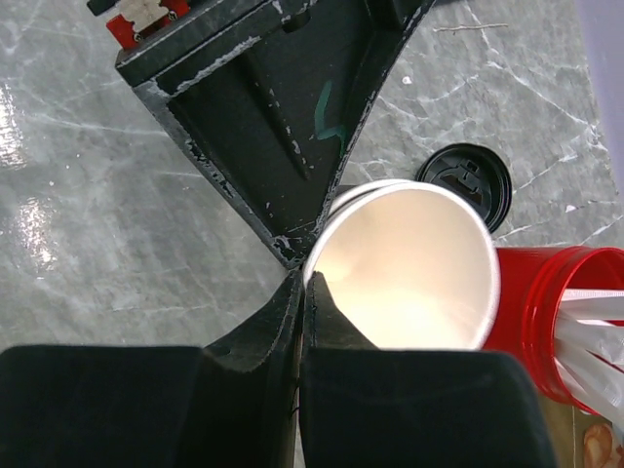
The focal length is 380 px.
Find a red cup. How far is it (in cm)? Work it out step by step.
Location: (536, 275)
Opposite edges: (543, 392), (563, 248)
Size in the image = √((563 − 543)² + (392 − 248)²) = 145 px
Actual size ≈ 9.3 cm
Depth = focal length × actual size / size in the image = 380 × 9.3 / 145 = 24.4 cm
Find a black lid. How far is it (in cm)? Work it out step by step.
Location: (469, 170)
Opposite edges: (436, 153), (510, 204)
Size in the image = √((510 − 436)² + (204 − 153)²) = 90 px
Actual size ≈ 8.5 cm
Depth = focal length × actual size / size in the image = 380 × 8.5 / 90 = 35.9 cm
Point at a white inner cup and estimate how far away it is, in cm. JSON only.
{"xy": [404, 253], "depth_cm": 19.1}
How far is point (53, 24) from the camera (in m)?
0.271
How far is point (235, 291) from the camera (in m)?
0.308
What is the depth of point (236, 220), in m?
0.310
